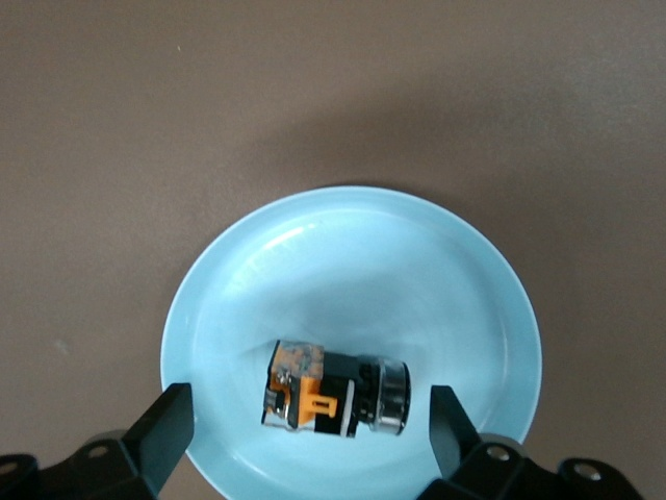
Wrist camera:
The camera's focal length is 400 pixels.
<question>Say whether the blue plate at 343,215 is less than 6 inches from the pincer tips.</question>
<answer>Yep</answer>
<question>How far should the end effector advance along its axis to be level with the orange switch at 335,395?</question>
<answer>0.5 inches ahead.</answer>
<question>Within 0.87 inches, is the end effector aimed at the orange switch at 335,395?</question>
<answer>Yep</answer>
